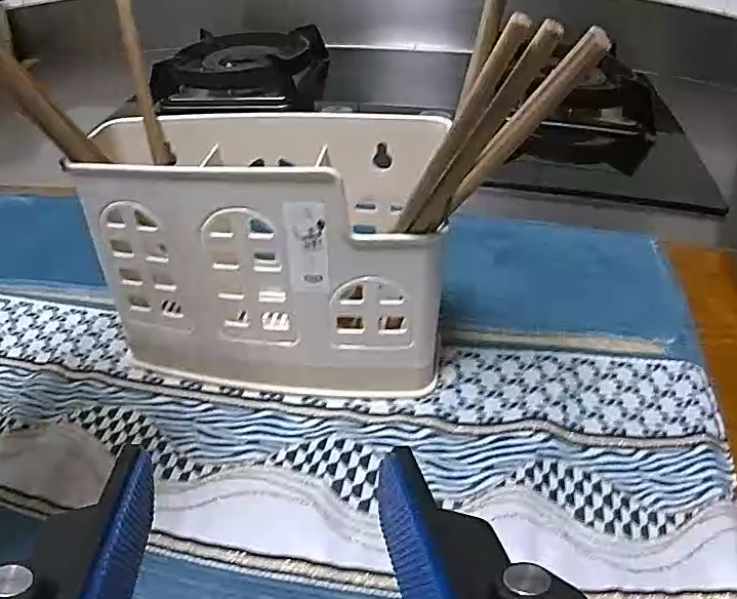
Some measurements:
Point (206,67) appears at a camera distance of 30.3 inches.
From where the picture was taken, the white utensil holder at (263,274) is about 12.2 inches away.
Ranking point (183,486) and point (734,66) by depth, the farther comes out as point (734,66).
In this image, the depth of point (464,275) is roughly 18.0 inches.
The Euclidean distance from the white utensil holder at (263,274) to point (734,66) measures 37.1 inches.
